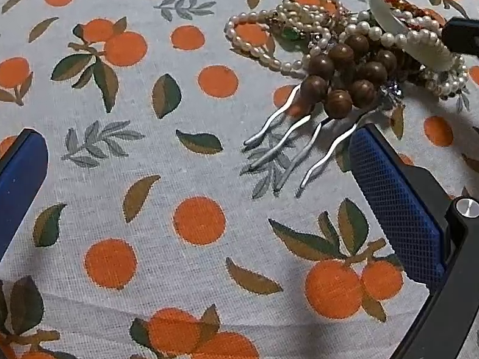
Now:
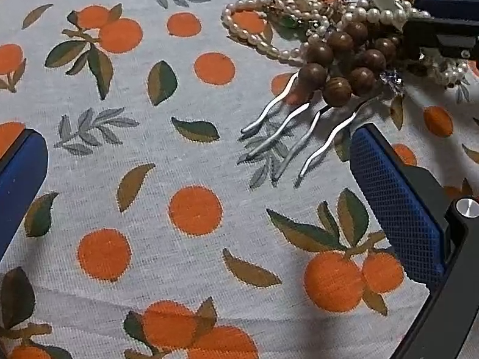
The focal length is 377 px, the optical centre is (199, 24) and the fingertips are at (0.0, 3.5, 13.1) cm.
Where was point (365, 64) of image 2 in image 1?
[366, 77]
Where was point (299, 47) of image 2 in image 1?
[301, 59]
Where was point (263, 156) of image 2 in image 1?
[266, 167]
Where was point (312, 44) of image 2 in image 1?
[313, 57]
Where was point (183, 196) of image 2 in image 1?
[188, 207]
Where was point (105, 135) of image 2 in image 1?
[112, 147]
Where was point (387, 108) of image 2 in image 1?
[388, 118]
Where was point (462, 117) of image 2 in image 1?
[462, 126]
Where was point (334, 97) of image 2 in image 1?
[335, 110]
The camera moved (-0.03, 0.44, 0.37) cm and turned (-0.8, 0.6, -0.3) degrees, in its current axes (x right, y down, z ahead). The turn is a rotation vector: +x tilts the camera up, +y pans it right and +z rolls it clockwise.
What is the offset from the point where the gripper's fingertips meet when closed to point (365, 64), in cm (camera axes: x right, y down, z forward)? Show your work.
Match in image 1: (366, 77)
Lens distortion: too large to triangulate
Estimated depth ≈ 17.0 cm
Right of the camera ≈ 8.1 cm
Down from the camera ≈ 2.0 cm
Offset = (right, down, depth) − fingertips = (8.1, 2.0, 17.0) − (0.0, 3.5, 13.1) = (8.1, -1.5, 3.9) cm
Would closing now pinch that exact spot? no
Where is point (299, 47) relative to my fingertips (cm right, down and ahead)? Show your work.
Match in image 1: (301, 59)
Lens distortion: small
With the camera's turn undone = (301, 59) rotated by (0.8, -0.6, 0.3) degrees = (296, 54)
Shift in y = 54 − 47 = 7 px, too small to triangulate
Estimated depth ≈ 19.7 cm
Right of the camera ≈ 5.4 cm
Down from the camera ≈ 1.2 cm
Offset = (right, down, depth) − fingertips = (5.4, 1.2, 19.7) − (0.0, 3.5, 13.1) = (5.4, -2.3, 6.6) cm
Would closing now pinch that exact spot? no
